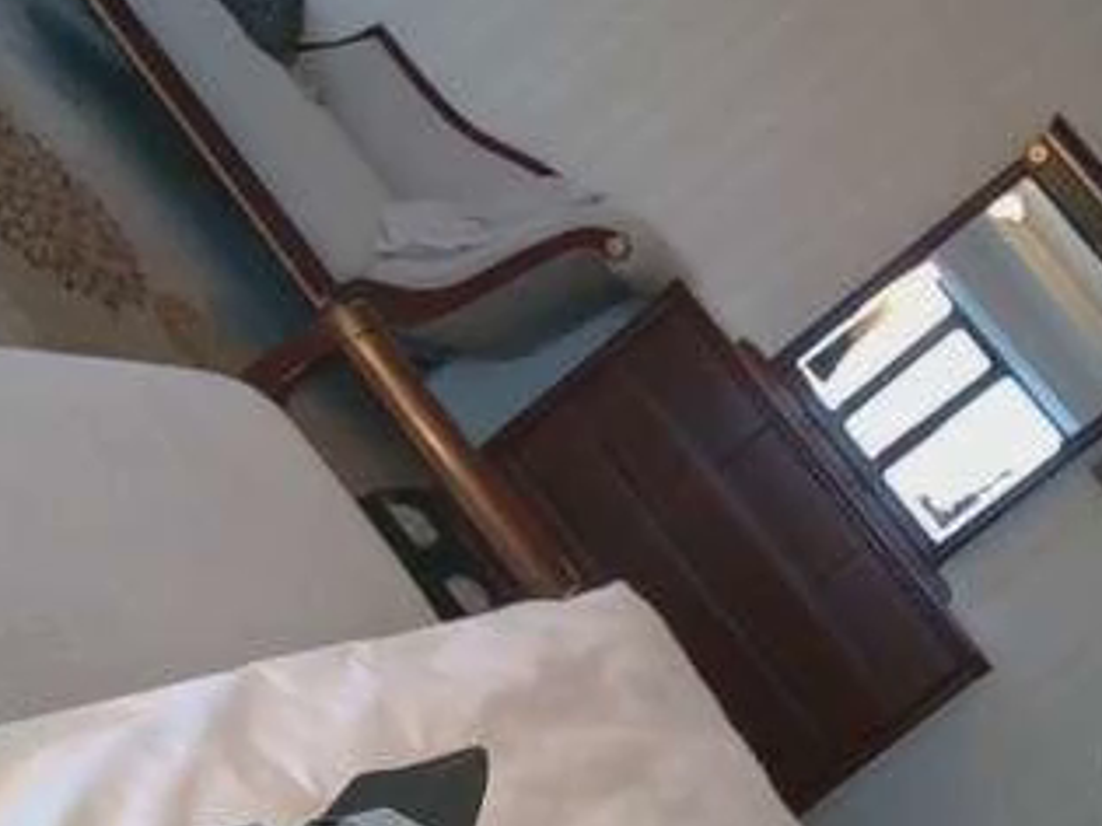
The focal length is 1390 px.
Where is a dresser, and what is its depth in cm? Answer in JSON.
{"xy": [673, 467], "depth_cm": 325.6}
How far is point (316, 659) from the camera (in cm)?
101.1
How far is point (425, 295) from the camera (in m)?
3.026
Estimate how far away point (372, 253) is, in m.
3.083
